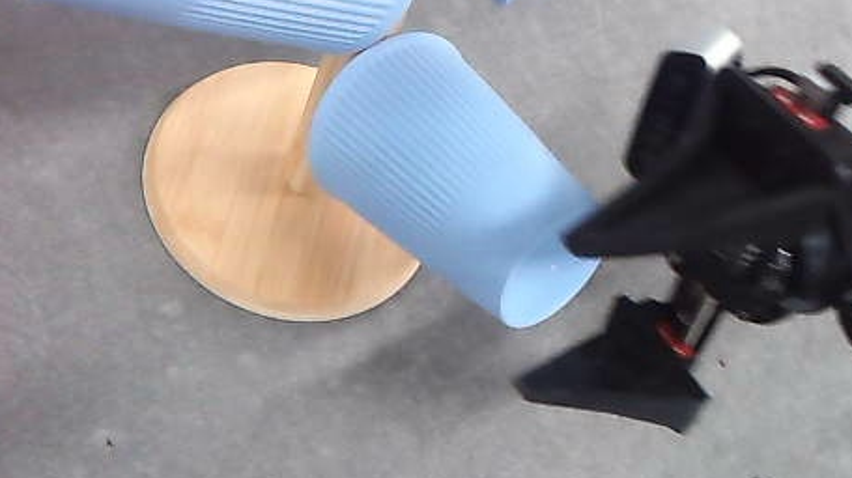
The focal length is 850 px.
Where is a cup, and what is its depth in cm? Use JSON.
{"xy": [419, 142], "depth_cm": 29.9}
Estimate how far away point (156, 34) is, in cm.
46.8
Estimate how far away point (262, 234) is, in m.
0.433
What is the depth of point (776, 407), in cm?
54.1
